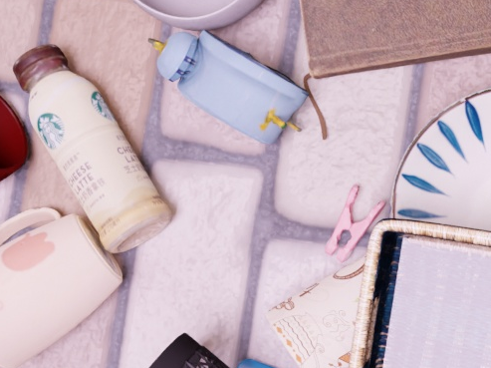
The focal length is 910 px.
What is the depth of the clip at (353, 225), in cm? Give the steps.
Endpoints: (380, 201), (341, 262)
Actual span ~ 5.4 cm
Span in the image = sqrt((380 - 341)**2 + (262 - 201)**2) = 72 px
Distance from the camera = focal length * actual span / span in the image = 910 * 5.4 / 72 = 68.2 cm
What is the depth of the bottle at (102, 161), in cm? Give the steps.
Endpoints: (30, 48), (145, 242)
Actual span ~ 17.0 cm
Span in the image = sqrt((145 - 30)**2 + (242 - 48)**2) = 226 px
Distance from the camera = focal length * actual span / span in the image = 910 * 17.0 / 226 = 68.5 cm
